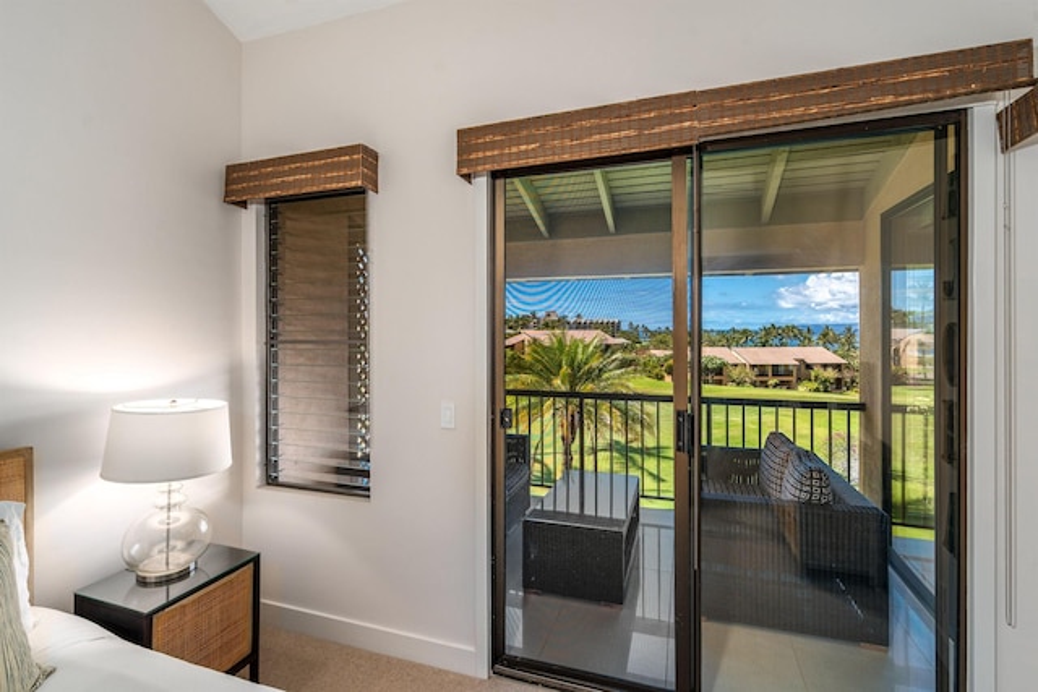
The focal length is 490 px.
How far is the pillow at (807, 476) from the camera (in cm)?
173.4
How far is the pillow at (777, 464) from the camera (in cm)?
177.5
